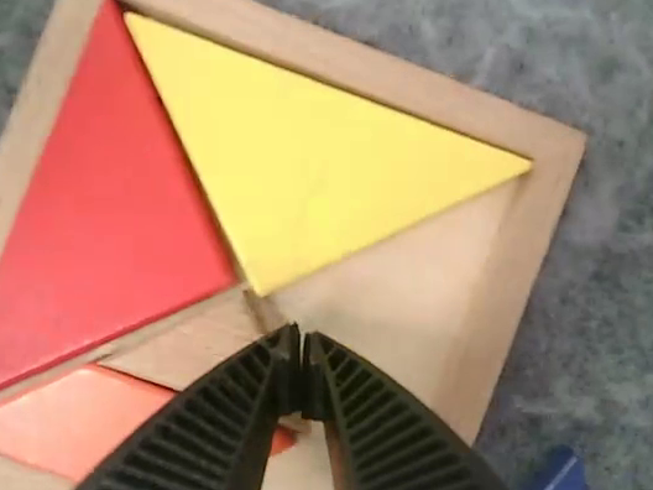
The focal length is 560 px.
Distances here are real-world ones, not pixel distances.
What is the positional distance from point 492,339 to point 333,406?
4.5 cm

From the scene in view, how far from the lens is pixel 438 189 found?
125 millimetres

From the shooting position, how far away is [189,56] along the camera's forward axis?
124mm

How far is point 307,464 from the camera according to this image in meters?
0.130

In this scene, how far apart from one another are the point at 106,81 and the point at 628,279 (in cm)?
12.9

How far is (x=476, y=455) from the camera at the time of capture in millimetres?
88

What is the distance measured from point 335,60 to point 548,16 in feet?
0.173

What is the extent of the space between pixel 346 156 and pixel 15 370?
84mm

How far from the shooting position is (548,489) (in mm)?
129

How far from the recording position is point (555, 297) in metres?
0.135

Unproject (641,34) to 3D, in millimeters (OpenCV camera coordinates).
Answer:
(75, -50, 135)

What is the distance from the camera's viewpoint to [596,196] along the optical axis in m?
0.135

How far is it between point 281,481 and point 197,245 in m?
0.058

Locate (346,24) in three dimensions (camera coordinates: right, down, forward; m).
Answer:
(0.005, -0.052, 0.132)

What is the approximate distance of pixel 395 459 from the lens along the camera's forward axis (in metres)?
0.088

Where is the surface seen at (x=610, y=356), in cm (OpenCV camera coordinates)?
(6.8, 2.7, 13.5)

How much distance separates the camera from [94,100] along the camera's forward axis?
4.84 inches
